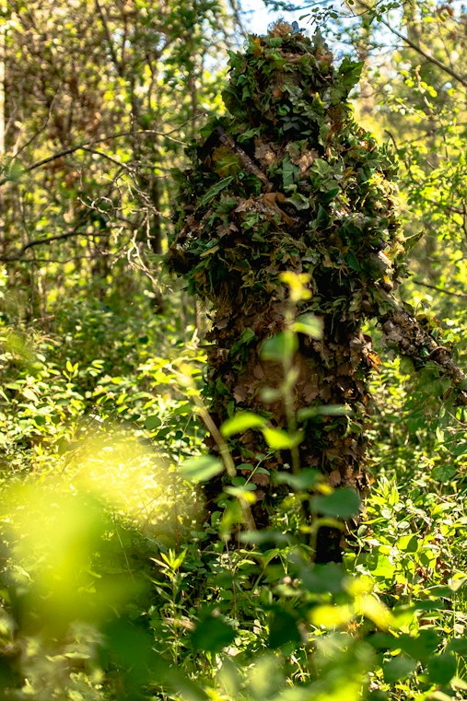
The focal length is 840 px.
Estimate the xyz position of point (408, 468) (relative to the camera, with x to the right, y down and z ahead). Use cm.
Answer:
(91, 60, 443)

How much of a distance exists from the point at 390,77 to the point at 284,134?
284 centimetres

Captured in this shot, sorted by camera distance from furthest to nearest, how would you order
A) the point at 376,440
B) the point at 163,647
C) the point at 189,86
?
the point at 189,86 → the point at 376,440 → the point at 163,647

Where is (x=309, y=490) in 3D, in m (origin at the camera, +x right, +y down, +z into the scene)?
(0.29, 0.51, 3.26)

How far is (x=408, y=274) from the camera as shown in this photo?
3.57 m

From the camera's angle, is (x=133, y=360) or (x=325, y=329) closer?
(x=325, y=329)

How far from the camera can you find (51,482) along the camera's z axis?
364 centimetres

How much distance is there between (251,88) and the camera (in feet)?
11.2

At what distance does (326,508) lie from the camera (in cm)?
106

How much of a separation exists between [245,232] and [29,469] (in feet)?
5.28

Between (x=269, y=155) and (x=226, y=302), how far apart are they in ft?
2.10

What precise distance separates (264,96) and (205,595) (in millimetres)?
1943

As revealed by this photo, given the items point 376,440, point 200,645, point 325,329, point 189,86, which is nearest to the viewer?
point 200,645

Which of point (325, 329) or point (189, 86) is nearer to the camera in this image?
point (325, 329)

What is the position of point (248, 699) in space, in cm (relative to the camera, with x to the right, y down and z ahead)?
(2, 50, 132)

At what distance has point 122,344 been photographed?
6.62 metres

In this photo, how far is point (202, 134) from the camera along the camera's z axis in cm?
362

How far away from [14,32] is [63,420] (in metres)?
4.82

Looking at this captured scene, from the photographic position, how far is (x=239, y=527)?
3.36 m

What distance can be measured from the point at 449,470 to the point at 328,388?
621 millimetres

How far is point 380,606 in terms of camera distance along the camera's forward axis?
4.89 ft

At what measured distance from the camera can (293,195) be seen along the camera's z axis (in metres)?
3.34

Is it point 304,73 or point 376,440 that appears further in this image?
point 376,440
